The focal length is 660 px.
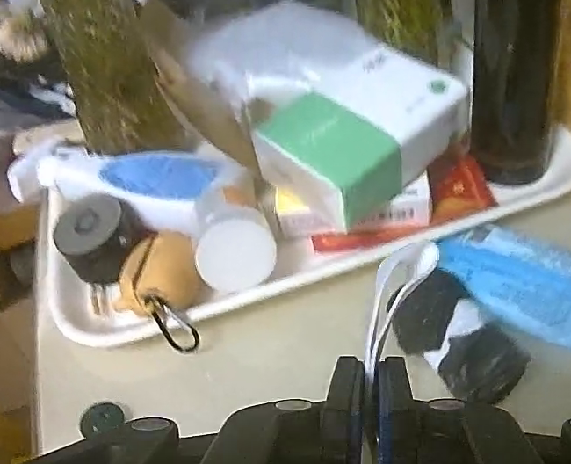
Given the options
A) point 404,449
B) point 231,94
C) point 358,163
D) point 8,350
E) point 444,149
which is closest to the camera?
point 404,449

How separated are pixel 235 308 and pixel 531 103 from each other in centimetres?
26.1

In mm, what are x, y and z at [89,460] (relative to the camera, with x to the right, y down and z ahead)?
(-30, 33, 89)

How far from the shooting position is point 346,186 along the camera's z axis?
1.328ft

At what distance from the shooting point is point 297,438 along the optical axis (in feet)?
0.339

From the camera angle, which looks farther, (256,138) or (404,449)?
(256,138)

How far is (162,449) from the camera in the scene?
0.094 m

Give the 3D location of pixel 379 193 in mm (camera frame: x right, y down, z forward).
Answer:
(63, -26, 435)

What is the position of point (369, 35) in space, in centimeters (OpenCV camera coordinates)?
(6.9, -16.7, 53.2)

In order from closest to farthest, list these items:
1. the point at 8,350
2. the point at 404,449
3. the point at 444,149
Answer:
the point at 404,449 < the point at 444,149 < the point at 8,350

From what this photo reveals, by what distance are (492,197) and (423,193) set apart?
2.49 inches

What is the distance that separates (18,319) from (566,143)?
2.321 feet

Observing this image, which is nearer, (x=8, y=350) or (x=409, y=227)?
(x=409, y=227)

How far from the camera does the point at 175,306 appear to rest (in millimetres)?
419

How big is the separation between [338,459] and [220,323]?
0.343m

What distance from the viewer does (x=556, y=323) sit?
375 millimetres

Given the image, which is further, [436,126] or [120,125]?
[120,125]

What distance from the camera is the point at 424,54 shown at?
0.540 metres

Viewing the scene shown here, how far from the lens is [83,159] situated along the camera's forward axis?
54.0 centimetres

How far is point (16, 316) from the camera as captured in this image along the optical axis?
825 millimetres

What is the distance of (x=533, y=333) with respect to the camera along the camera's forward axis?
380mm

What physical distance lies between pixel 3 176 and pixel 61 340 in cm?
40.8

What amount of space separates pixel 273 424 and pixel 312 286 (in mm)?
351
